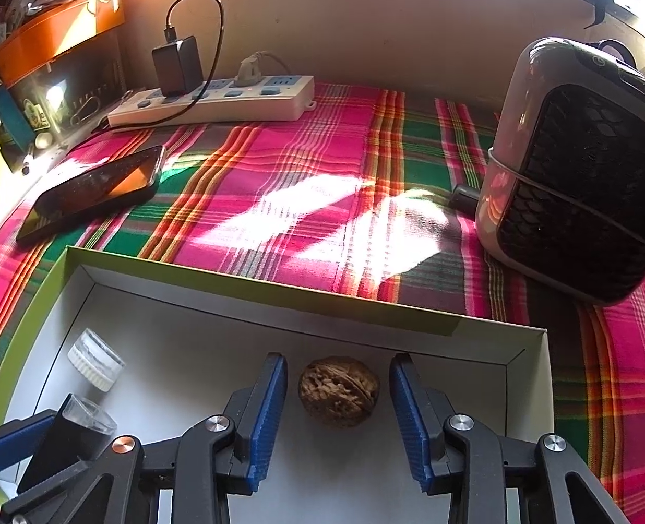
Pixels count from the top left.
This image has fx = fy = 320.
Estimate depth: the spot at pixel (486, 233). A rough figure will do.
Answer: 16 cm.
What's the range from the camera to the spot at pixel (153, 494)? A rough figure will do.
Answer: 6 cm.
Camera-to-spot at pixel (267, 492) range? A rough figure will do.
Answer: 10 cm.
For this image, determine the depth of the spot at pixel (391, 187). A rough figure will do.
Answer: 22 cm.
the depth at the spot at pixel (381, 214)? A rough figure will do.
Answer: 20 cm.
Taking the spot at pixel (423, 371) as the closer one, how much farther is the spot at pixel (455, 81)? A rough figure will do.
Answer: 20 cm.
